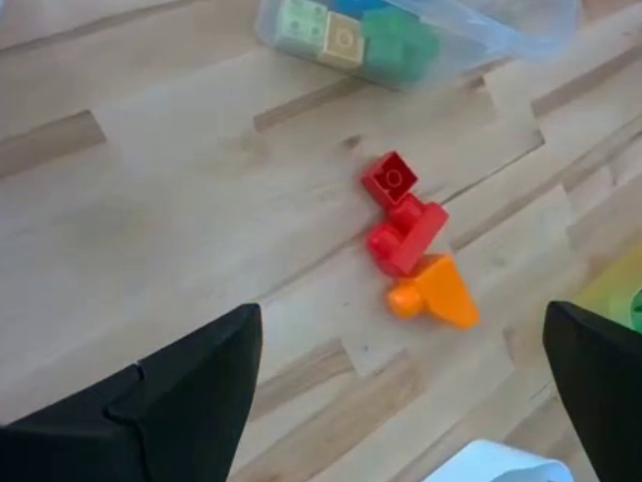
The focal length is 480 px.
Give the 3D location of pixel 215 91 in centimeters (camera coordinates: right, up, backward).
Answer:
(-7.5, 10.7, -35.1)

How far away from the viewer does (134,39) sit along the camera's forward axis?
0.333 m

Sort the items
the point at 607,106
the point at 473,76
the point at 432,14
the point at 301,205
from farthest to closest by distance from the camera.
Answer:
the point at 607,106
the point at 473,76
the point at 301,205
the point at 432,14

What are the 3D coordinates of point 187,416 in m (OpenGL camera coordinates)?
(-0.020, -0.026, -0.073)

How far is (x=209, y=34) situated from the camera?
1.151 feet

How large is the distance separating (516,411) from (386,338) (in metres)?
0.161

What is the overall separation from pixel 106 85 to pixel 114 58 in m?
0.019

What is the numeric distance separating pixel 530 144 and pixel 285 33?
262 mm

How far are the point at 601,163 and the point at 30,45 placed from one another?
20.40 inches

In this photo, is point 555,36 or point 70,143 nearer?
point 555,36

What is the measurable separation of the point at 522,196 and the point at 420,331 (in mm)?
170

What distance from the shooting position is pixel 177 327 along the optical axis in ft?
1.108

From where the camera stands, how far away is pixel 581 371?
8.7 cm

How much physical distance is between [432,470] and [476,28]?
0.348 metres

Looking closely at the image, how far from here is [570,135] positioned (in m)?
0.477

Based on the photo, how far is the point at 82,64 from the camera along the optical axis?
32.2 cm

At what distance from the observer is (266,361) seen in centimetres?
35.8

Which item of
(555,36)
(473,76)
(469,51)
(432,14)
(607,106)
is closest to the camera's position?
(432,14)

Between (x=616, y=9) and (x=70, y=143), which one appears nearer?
(x=70, y=143)

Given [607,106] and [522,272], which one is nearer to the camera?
[522,272]

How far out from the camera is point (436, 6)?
9.65 inches

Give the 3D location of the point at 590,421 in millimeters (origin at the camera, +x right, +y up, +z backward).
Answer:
(50, -34, -85)

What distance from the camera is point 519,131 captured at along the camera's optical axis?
45.3 cm
